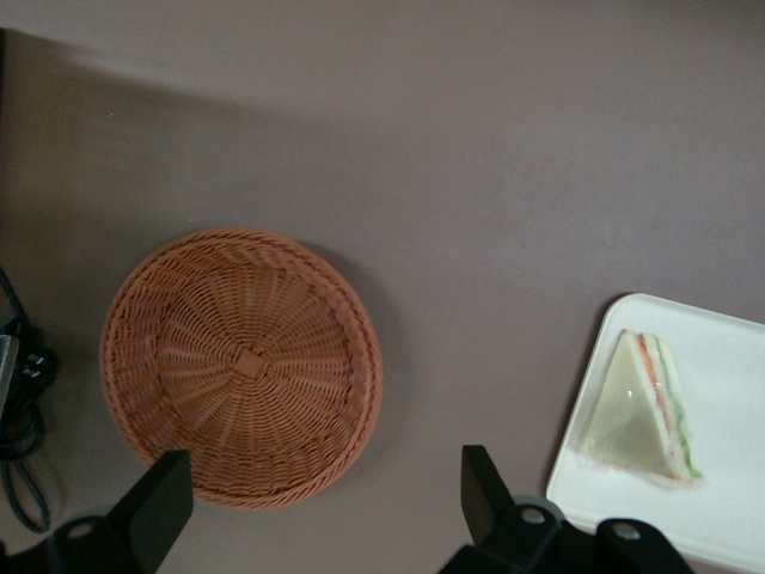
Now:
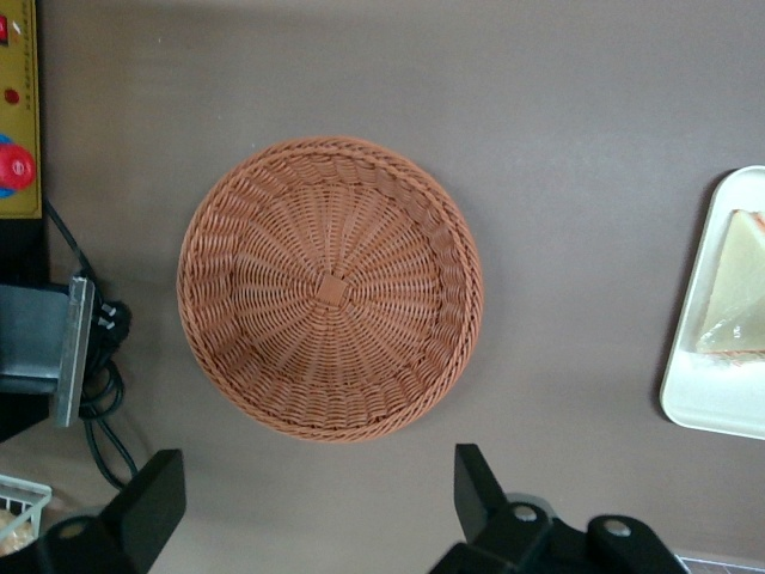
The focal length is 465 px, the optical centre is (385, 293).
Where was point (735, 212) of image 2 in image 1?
[624, 332]
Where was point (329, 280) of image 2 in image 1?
[247, 354]
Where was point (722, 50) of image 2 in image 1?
[619, 187]
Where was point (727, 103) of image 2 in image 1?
[622, 233]
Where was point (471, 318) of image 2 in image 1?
[369, 408]
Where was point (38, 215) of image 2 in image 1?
out of view
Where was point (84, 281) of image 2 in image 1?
[8, 338]
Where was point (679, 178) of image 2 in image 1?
[577, 294]
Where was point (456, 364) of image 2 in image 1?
[353, 448]
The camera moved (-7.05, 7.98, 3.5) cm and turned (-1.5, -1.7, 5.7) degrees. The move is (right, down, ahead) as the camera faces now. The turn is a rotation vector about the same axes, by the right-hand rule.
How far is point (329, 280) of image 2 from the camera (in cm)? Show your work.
Same point in image 1: (247, 354)
Lens distortion: small
Corrected for the turn = (247, 354) rotated by (1.5, 1.7, -5.7) degrees = (268, 354)
Parallax in y = 354 - 280 = 74 px
Pixels from centre = 354 - 293 = 61 px
Depth = (focal length × move down - pixels from centre × move ahead) / parallax = (465 × 7.98 - 61 × 3.5) / 74 = (3710.7 - 213.5) / 74 = 3497.2 / 74 = 47.3 cm
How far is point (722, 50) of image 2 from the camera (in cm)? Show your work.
Same point in image 1: (619, 187)
Lens distortion: small
Corrected for the turn = (619, 187) rotated by (1.5, 1.7, -5.7) degrees = (626, 148)
Parallax in y = 148 - 50 = 98 px
Pixels from centre = 148 - 293 = -145 px
Depth = (focal length × move down - pixels from centre × move ahead) / parallax = (465 × 7.98 - (-145) × 3.5) / 98 = (3710.7 - (-507.5)) / 98 = 4218.2 / 98 = 43.0 cm
